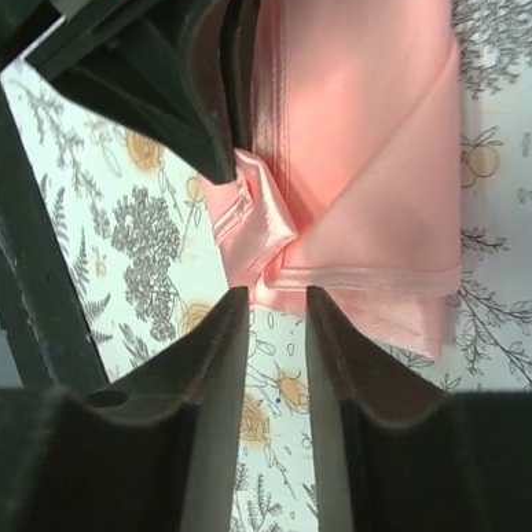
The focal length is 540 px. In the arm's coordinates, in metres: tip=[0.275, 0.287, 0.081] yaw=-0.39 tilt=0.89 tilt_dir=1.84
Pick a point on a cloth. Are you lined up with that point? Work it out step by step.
Cloth: at (355, 69)
Going straight down, the gripper lands at: (357, 264)
Offset right in the picture ≈ -0.010 m
Offset up in the picture ≈ 0.065 m
Picture right, in the arm's axes = (cos(yaw), sin(yaw)) = (cos(-0.39), sin(-0.39)) = (0.925, -0.380)
Picture up, in the arm's axes = (-sin(yaw), cos(yaw)) = (0.380, 0.925)
Move = offset right × picture right + offset up × picture up = -0.010 × (0.925, -0.380) + 0.065 × (0.380, 0.925) = (0.015, 0.064) m
Goal = tip + move = (0.275, 0.287) + (0.015, 0.064) = (0.290, 0.351) m
Distance to move = √(0.015² + 0.064²) = 0.066 m
Lined up (within 0.02 m)? 0.066 ≥ 0.02, so no
